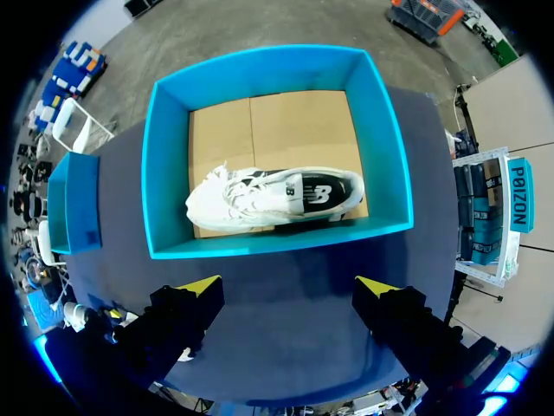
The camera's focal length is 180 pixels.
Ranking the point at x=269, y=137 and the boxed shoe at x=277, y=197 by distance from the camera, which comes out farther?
The point at x=269, y=137
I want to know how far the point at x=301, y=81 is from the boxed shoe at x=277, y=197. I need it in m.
Approximately 0.251 metres
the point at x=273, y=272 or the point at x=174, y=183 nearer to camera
The point at x=174, y=183
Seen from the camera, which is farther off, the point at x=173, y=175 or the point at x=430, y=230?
The point at x=430, y=230
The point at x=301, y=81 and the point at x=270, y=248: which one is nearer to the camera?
The point at x=270, y=248
